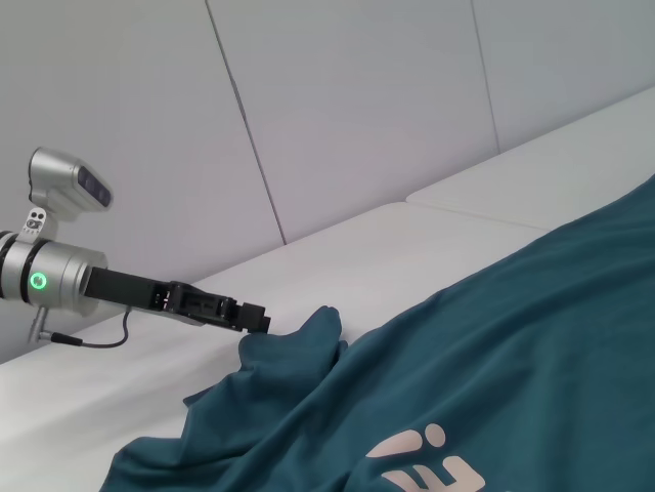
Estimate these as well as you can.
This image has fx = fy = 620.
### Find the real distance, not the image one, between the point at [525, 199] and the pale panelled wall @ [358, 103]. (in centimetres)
As the crow flies, the point at [525, 199] to the pale panelled wall @ [358, 103] is 28.0 cm.

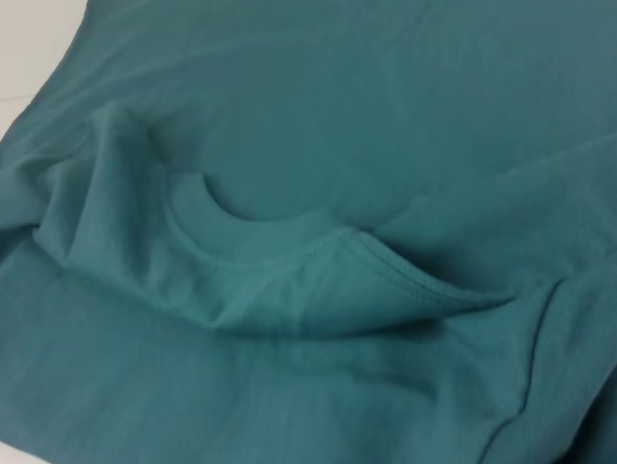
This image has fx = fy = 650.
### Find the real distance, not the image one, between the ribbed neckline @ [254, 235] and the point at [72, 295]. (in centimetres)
As the crow flies, the ribbed neckline @ [254, 235] to the point at [72, 295] is 12.4 cm.

